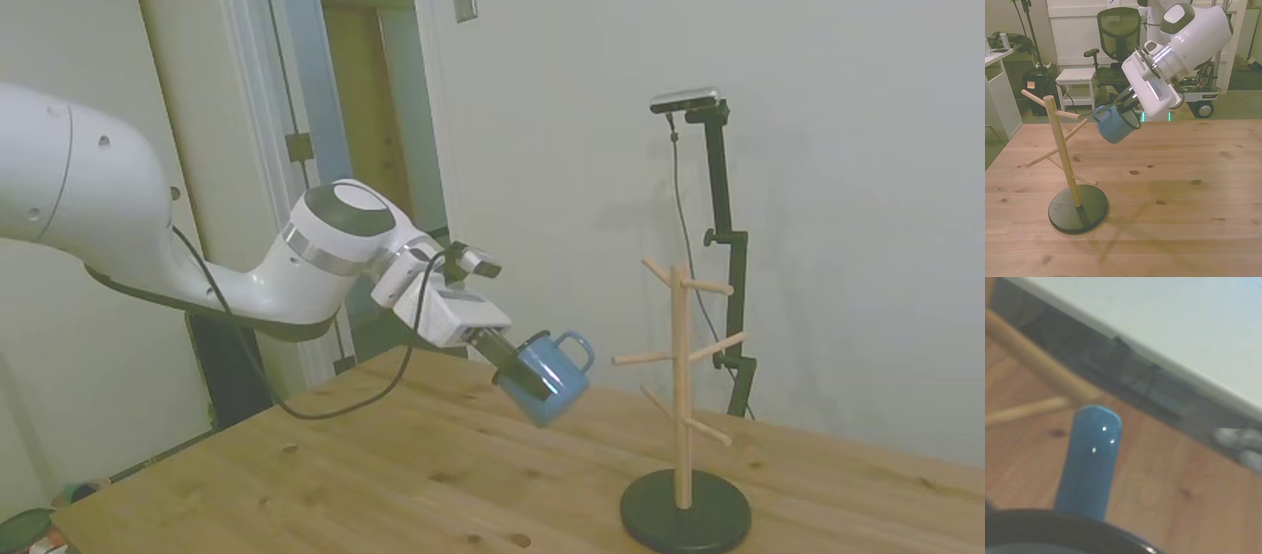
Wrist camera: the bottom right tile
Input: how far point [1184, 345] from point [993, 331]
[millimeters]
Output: Approximately 617mm.
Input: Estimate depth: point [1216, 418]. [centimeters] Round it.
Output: Approximately 218cm.
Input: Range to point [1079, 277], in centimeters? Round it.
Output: Approximately 82cm.
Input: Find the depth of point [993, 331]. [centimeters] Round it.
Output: Approximately 19cm.
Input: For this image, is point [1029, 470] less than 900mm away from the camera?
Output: Yes.
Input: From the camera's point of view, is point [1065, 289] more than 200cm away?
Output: No.
